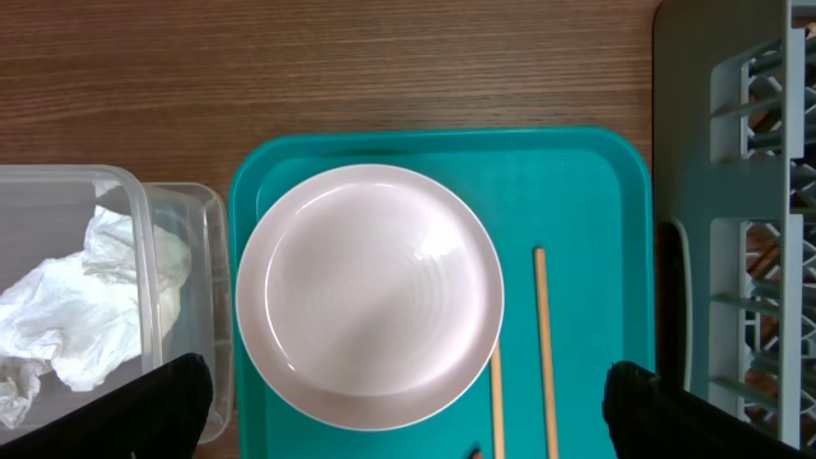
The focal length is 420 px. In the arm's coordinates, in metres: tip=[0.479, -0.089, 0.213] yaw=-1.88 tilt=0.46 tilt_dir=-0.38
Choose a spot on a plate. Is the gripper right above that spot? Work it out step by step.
Plate: at (370, 292)
Spot straight below the gripper: (397, 276)
Gap right in the picture ≈ -0.019 m
Gap up in the picture ≈ -0.011 m
Picture right, in the arm's axes = (cos(yaw), sin(yaw)) = (cos(-1.88), sin(-1.88)) = (-0.304, -0.953)
Picture up, in the arm's axes = (-sin(yaw), cos(yaw)) = (0.953, -0.304)
Move = gap right × picture right + gap up × picture up = -0.019 × (-0.304, -0.953) + (-0.011) × (0.953, -0.304) = (-0.005, 0.021) m
Target = tip + move = (0.479, -0.089) + (-0.005, 0.021) = (0.474, -0.068) m
Length of the move = √((-0.005)² + 0.021²) = 0.022 m
Lined up (within 0.02 m)? 0.022 ≥ 0.02, so no
